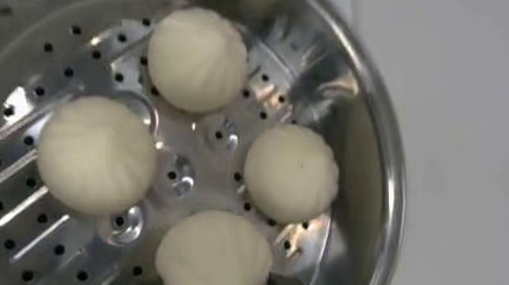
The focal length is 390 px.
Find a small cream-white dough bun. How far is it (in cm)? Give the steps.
Location: (98, 159)
Opposite edges: (50, 120), (144, 194)
Apparent size = sqrt((144 - 50)^2 + (194 - 120)^2) = 120 px
True size ≈ 6.9 cm
Distance from the camera = focal length * true size / apparent size = 390 * 6.9 / 120 = 22.4 cm
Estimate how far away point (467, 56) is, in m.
0.52
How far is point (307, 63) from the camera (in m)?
0.31
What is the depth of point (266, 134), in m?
0.29
